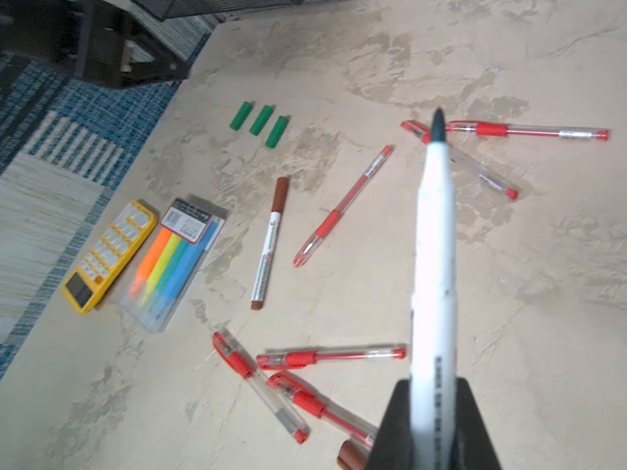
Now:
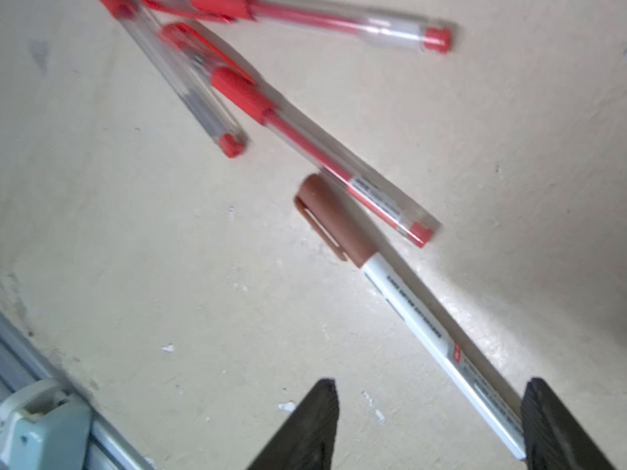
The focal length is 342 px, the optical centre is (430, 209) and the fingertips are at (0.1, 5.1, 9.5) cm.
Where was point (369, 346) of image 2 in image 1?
out of view
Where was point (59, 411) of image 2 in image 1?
out of view
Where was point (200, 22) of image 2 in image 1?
[288, 370]
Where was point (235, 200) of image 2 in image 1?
out of view
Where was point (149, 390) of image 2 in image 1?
out of view
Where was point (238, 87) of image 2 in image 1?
[307, 400]
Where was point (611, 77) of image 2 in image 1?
[472, 351]
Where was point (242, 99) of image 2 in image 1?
[309, 406]
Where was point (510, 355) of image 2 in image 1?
out of view
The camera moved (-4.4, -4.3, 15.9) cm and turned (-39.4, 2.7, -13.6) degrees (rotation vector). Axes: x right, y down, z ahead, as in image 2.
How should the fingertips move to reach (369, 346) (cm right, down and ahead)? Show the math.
In image 1: out of view, so can't triangulate
Depth by eye ≈ 15.8 cm
Right of the camera ≈ -2.8 cm
Down from the camera ≈ 5.9 cm
From the fingertips = (right, down, depth) − fingertips = (-2.8, 5.9, 15.8) − (0.1, 5.1, 9.5) = (-2.9, 0.8, 6.3) cm
Is that point where the fingertips would close? no
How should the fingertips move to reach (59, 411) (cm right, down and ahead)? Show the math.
In image 1: out of view, so can't triangulate
Depth by eye ≈ 21.4 cm
Right of the camera ≈ -23.3 cm
Down from the camera ≈ 11.8 cm
From the fingertips = (right, down, depth) − fingertips = (-23.3, 11.8, 21.4) − (0.1, 5.1, 9.5) = (-23.4, 6.7, 11.9) cm
Is that point where the fingertips would close? no
